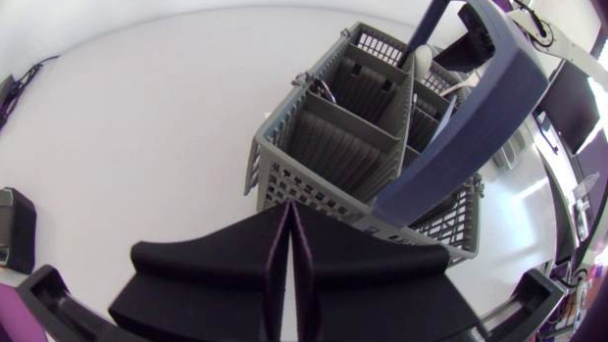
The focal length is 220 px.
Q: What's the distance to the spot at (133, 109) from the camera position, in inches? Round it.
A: 9 inches
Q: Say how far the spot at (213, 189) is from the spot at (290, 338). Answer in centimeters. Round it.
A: 16 centimeters
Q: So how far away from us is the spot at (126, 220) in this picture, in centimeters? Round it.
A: 16 centimeters
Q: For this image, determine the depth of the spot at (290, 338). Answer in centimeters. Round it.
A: 15 centimeters
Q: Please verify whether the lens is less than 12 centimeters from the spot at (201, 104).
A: No
